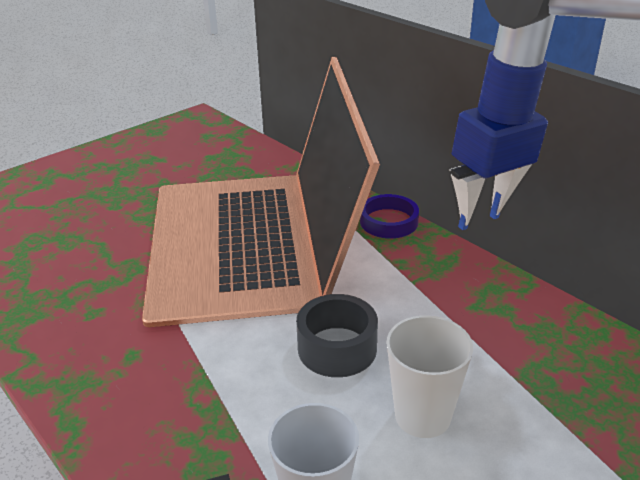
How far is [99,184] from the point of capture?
122.7 centimetres

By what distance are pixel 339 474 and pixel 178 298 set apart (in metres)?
0.409

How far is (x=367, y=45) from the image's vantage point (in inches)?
50.84

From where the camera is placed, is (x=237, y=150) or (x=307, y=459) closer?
(x=307, y=459)

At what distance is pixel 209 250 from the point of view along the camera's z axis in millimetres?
1030

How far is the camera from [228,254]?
101.9cm

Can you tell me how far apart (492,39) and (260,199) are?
78.43 inches

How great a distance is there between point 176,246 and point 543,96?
59.4 centimetres

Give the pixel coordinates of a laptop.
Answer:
(264, 227)

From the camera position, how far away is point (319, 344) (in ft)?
2.650

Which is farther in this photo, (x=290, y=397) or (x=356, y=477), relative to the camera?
(x=290, y=397)

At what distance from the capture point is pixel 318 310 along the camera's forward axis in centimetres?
87.4

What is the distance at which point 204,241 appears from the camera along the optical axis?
41.31 inches

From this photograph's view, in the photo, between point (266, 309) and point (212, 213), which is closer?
point (266, 309)

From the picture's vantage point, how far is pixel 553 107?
1044 millimetres

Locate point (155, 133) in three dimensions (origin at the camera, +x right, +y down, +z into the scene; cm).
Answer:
(-32.8, -21.2, 139.1)

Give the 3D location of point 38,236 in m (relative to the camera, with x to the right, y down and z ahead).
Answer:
(-0.442, -0.005, 1.096)

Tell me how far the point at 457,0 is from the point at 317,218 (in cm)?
367.0

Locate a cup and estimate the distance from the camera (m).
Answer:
[421, 390], 0.700 m
